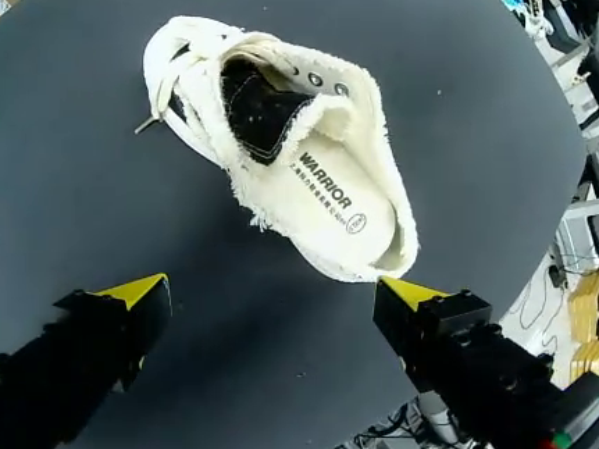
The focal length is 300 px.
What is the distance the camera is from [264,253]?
0.227 metres

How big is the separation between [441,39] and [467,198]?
194mm

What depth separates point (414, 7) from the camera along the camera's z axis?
0.273 meters

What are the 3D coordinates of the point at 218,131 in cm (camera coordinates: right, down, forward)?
(-3.9, -4.5, 13.4)

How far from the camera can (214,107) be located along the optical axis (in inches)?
5.38

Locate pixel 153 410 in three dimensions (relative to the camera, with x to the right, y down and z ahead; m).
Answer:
(-0.123, 0.176, 0.203)

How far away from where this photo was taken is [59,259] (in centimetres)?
19.4

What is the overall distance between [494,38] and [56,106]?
1.863 feet

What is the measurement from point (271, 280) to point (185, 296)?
69 millimetres

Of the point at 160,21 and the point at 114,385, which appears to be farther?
the point at 160,21

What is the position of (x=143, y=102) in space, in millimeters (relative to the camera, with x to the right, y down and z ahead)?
(-136, -103, 214)

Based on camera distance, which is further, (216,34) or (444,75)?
(444,75)

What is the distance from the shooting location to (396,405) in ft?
0.792

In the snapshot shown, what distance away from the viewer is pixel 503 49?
0.301 meters

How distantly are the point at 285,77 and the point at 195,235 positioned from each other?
0.135 metres

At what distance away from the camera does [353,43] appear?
25.2cm

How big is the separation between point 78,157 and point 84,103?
5.5 centimetres

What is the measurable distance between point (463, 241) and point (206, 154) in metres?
0.251

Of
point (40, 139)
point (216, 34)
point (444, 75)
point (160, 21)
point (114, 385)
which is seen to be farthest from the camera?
point (444, 75)

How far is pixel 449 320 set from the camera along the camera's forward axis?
3.02 inches

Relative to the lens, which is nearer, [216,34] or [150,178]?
[216,34]

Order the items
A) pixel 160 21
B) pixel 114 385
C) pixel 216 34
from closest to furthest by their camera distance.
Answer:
pixel 114 385 → pixel 216 34 → pixel 160 21

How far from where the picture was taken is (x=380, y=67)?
0.836 ft
